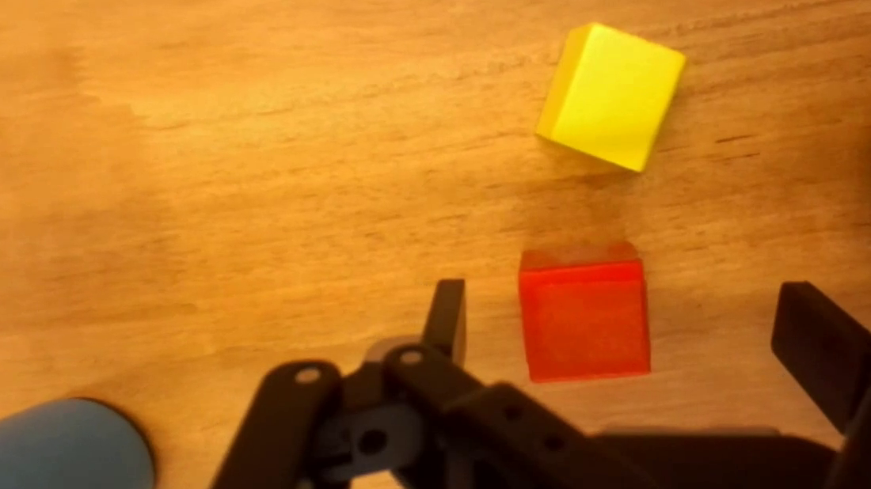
1. How wide is the yellow block near 614,99 from the gripper's point of view? In meters, please.
Approximately 0.04 m.
2. will need to grip the orange-red block near 588,324, how wide is it
In meters, please.
Approximately 0.04 m.
